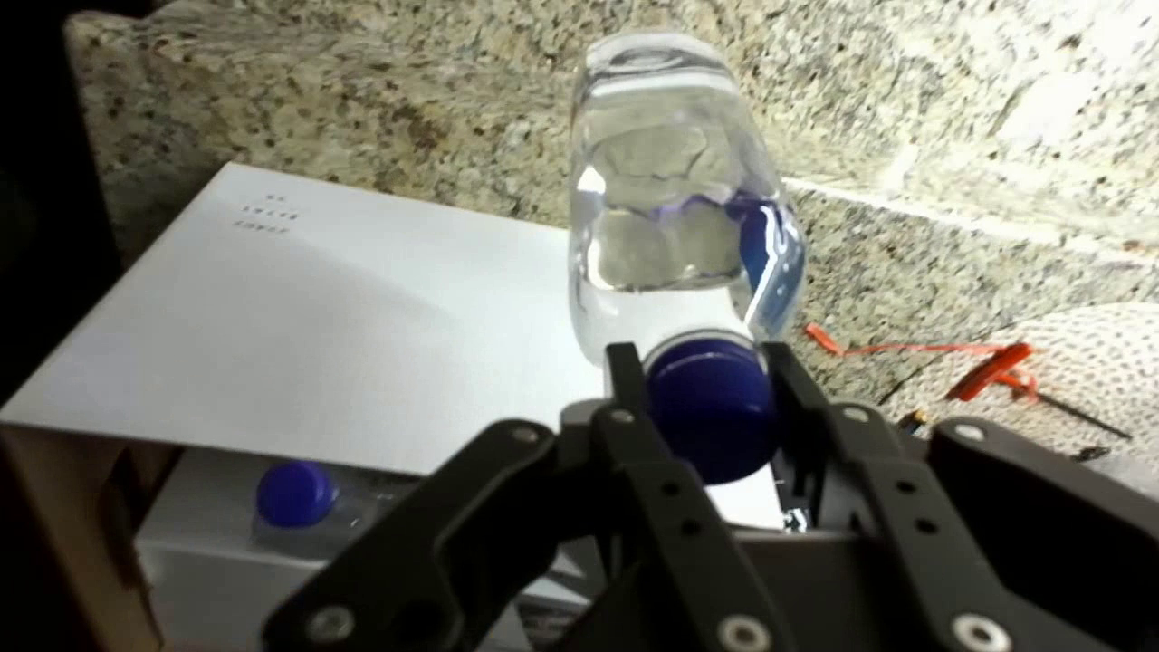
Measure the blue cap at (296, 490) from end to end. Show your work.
Actual size: about 2.9 cm
Edge pixels: (296, 461), (296, 526)
Size in pixels = 526 - 461 = 65 px
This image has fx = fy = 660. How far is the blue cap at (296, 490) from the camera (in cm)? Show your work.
Depth = focal length * actual size / size in pixels = 660 * 2.9 / 65 = 29.4 cm
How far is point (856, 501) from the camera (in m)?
0.101
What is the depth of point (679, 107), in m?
0.194
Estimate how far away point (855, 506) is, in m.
0.103
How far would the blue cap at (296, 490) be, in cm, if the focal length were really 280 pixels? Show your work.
Depth = focal length * actual size / size in pixels = 280 * 2.9 / 65 = 12.5 cm
